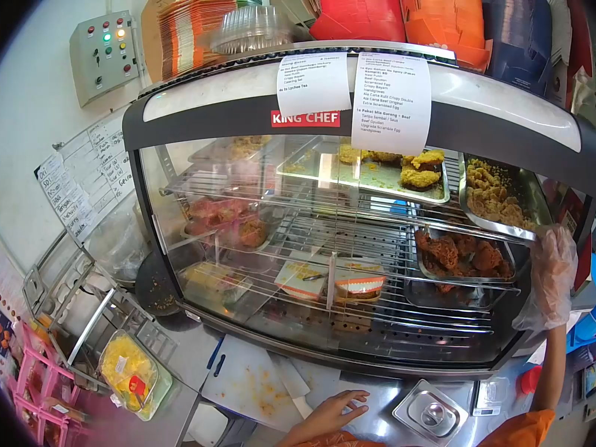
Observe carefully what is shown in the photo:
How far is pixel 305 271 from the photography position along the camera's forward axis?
517 millimetres

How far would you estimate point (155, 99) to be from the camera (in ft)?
1.01

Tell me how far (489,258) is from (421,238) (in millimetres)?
164

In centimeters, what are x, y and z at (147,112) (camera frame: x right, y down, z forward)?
(-27.8, -20.1, 31.4)

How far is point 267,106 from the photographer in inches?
9.50

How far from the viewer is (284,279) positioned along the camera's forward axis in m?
0.50

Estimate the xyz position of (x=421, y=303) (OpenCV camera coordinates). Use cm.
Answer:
(28.9, 19.1, 46.0)

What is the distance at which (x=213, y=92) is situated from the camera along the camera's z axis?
0.855 feet

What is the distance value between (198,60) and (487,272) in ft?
2.12

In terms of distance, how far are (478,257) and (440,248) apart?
3.83 inches

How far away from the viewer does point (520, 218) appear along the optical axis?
0.759ft

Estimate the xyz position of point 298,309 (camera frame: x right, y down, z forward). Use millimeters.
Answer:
(-2, 223, 561)

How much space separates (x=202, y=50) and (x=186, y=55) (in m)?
0.02

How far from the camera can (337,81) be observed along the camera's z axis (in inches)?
7.82

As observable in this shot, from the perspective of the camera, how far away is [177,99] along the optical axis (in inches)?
11.24

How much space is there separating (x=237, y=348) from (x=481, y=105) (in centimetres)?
73.2

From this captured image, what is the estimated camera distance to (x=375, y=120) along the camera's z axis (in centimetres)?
20.0
